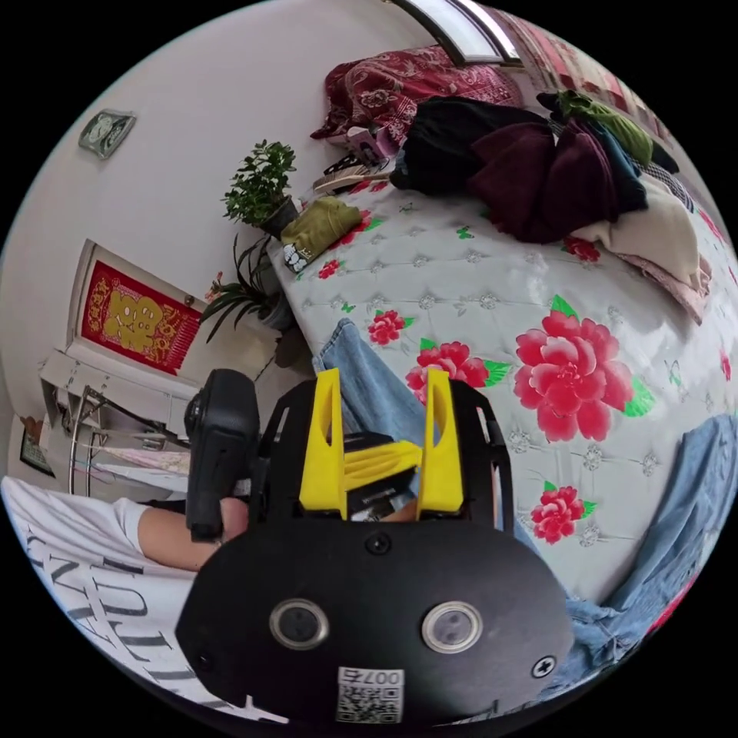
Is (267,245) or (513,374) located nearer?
(513,374)

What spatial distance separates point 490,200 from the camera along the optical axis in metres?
0.363

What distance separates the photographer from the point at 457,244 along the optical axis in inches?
18.11

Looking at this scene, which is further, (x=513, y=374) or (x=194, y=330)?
(x=194, y=330)

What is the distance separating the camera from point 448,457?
0.071 metres

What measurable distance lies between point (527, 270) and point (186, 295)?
2.227m

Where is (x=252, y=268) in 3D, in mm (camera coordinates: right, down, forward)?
(-843, -779, 1305)

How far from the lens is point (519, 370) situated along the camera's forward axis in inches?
12.38

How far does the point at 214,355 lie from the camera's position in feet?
6.234

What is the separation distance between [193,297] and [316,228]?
1.538 m

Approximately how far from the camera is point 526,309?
1.095 feet

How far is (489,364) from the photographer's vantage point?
34.5 centimetres

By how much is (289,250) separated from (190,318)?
5.127 feet

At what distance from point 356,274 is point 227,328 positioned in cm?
180.4

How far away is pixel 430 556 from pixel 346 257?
77.3 cm

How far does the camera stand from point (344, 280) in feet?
2.041

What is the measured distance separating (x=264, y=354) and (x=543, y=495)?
2508mm

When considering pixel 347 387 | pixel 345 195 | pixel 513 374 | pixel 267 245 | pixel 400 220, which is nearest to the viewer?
pixel 513 374

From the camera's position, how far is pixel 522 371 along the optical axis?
0.311m

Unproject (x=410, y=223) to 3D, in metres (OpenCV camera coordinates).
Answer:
(0.126, -0.484, 0.574)

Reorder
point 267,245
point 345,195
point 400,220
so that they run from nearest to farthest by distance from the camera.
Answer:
1. point 400,220
2. point 345,195
3. point 267,245

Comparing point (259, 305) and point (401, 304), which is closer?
point (401, 304)

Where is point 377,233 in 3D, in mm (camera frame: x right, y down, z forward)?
(23, -483, 633)
